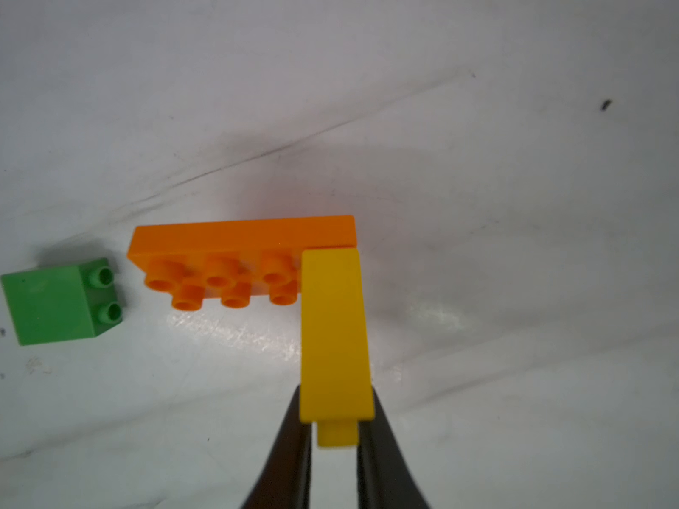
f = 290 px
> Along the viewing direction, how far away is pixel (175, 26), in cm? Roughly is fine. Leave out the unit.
11
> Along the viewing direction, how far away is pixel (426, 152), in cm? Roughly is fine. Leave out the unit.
12
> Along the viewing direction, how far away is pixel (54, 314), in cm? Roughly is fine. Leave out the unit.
12
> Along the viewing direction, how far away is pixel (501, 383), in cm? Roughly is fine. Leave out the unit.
14
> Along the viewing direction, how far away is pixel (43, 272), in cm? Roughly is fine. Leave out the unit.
12
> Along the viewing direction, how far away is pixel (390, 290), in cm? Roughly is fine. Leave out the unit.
13
